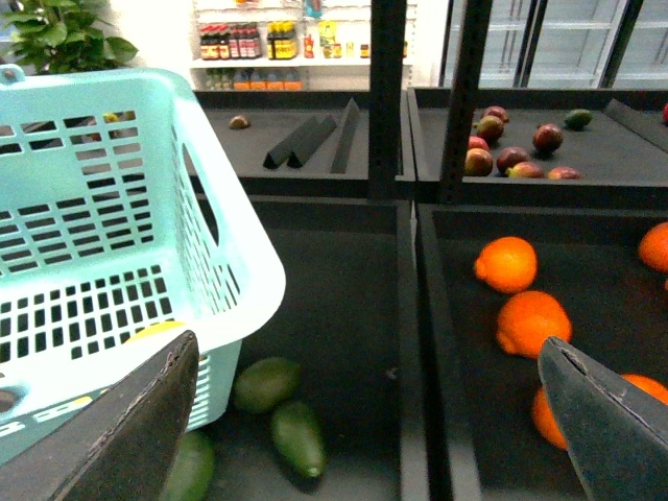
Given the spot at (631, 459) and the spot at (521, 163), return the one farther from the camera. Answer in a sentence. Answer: The spot at (521, 163) is farther.
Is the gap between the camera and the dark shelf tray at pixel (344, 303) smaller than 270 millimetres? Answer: No.
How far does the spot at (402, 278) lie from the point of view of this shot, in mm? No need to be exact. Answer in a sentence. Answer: The depth is 630 millimetres.
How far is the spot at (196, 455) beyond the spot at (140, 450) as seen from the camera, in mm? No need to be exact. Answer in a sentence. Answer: Depth difference is 307 millimetres.
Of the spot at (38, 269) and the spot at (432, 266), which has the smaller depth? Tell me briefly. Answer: the spot at (38, 269)
